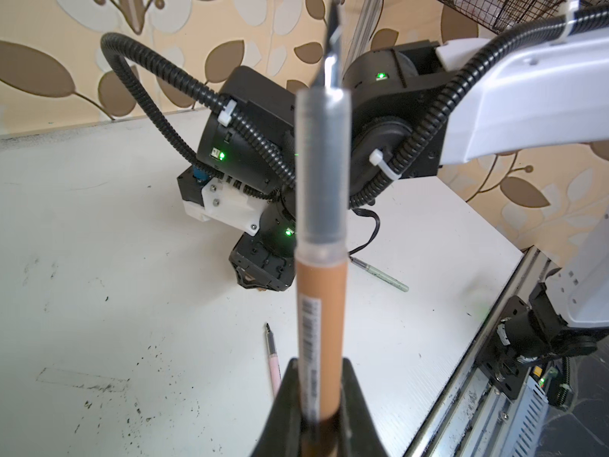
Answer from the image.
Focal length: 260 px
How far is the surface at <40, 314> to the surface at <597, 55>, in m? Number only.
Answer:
0.531
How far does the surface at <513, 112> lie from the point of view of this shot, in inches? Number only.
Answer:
5.3
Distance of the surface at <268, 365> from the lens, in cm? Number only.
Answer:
33.7
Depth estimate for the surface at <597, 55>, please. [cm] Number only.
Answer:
12.1
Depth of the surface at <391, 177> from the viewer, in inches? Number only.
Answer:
5.9
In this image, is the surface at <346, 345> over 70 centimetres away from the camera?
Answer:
no
